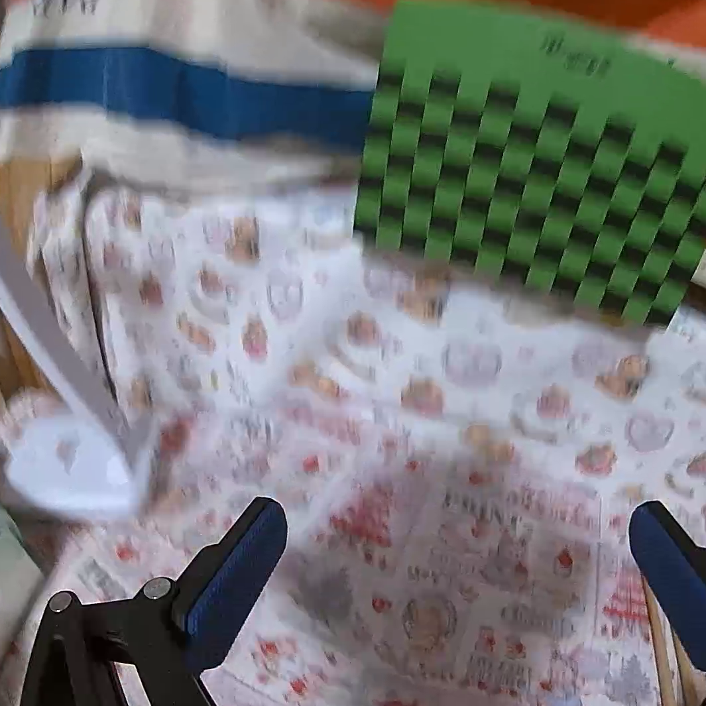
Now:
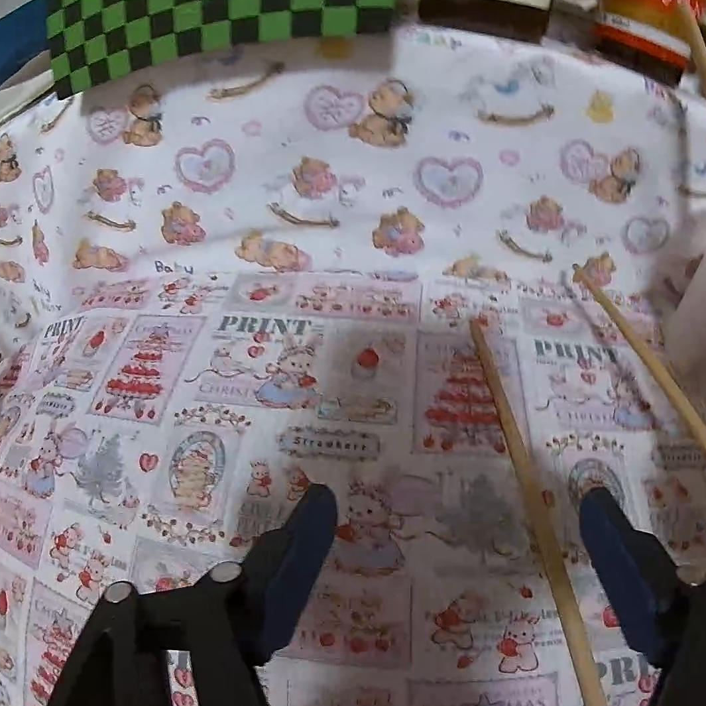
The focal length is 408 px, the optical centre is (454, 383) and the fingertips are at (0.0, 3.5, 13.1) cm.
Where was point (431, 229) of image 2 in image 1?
[621, 462]
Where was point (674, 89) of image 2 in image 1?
out of view
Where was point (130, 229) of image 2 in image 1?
[367, 377]
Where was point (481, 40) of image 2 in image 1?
out of view
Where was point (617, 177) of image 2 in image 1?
out of view
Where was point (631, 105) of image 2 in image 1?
out of view
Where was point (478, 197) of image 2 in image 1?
[663, 447]
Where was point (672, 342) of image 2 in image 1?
out of view
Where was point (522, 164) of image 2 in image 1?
[700, 429]
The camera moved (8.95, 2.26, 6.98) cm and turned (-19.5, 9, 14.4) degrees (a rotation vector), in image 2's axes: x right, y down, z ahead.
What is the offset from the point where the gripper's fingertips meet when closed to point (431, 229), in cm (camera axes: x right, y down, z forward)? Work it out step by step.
In image 1: (621, 462)
Lens distortion: too large to triangulate
Depth by eye ~ 22.3 cm
Right of the camera ~ -1.3 cm
Down from the camera ~ -8.9 cm
From the fingertips = (right, down, depth) - fingertips = (-1.3, -8.9, 22.3) - (0.0, 3.5, 13.1) = (-1.3, -12.4, 9.2) cm
Between the fingers? no
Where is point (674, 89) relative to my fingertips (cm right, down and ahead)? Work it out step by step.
In image 1: out of view, so can't triangulate
Depth by eye ~ 16.6 cm
Right of the camera ~ 12.9 cm
Down from the camera ~ -17.3 cm
From the fingertips = (right, down, depth) - fingertips = (12.9, -17.3, 16.6) - (0.0, 3.5, 13.1) = (12.9, -20.8, 3.5) cm
Between the fingers? no
